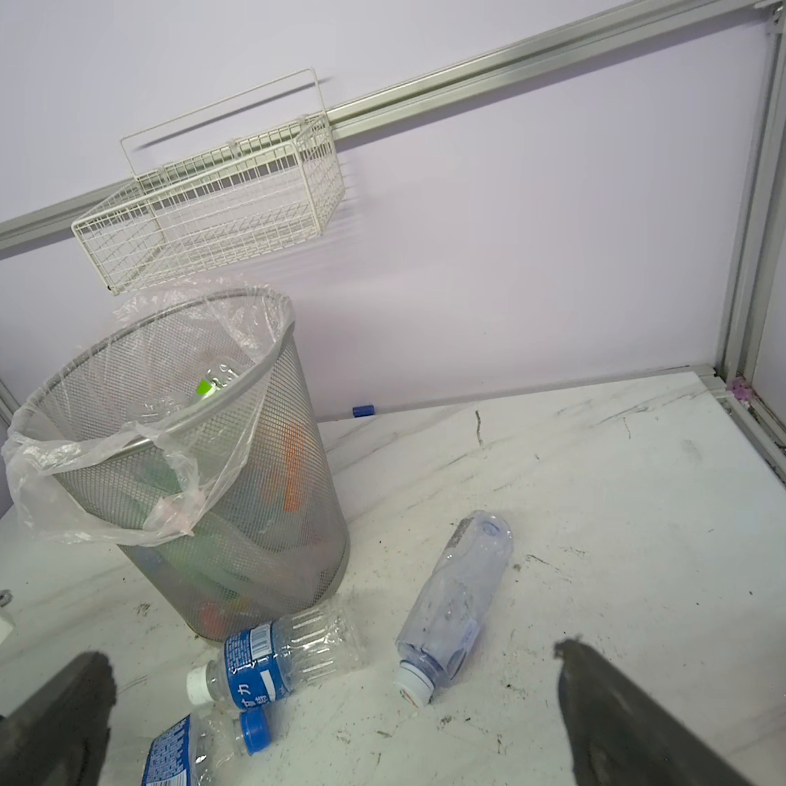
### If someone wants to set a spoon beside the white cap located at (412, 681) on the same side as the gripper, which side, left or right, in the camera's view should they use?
left

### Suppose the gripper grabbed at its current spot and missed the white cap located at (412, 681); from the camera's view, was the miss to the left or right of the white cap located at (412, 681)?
left

